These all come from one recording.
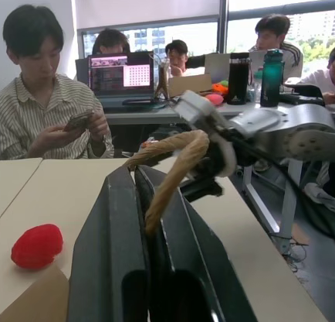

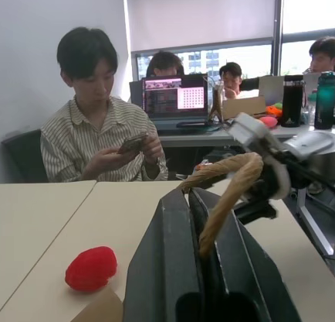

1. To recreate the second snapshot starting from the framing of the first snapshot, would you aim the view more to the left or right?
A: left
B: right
A: left
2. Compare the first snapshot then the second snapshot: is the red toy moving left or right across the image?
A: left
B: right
B: right
